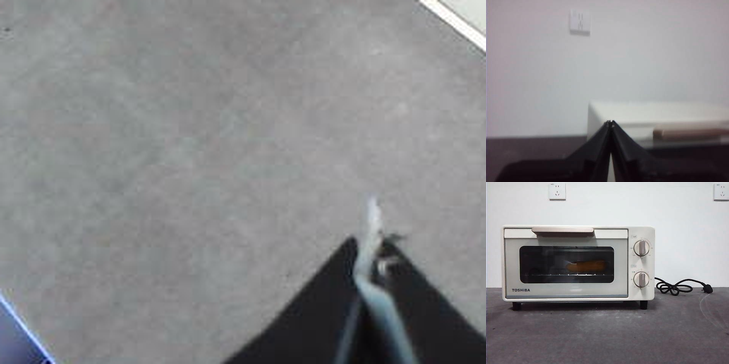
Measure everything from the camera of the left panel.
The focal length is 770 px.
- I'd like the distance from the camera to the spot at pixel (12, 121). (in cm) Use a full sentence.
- The estimated depth of the spot at pixel (12, 121) from the camera is 47.1 cm.
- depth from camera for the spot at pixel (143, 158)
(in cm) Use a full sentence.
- The camera is separated from the spot at pixel (143, 158) by 44.7 cm.
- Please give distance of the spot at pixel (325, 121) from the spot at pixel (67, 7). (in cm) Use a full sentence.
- The 3D distance between the spot at pixel (325, 121) and the spot at pixel (67, 7) comes to 17.6 cm.
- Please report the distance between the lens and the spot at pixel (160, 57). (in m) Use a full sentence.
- From where the picture was taken, the spot at pixel (160, 57) is about 0.463 m away.
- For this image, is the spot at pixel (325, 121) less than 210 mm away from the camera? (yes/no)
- no
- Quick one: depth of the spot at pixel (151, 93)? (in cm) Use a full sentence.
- The range from the camera to the spot at pixel (151, 93) is 45.8 cm.
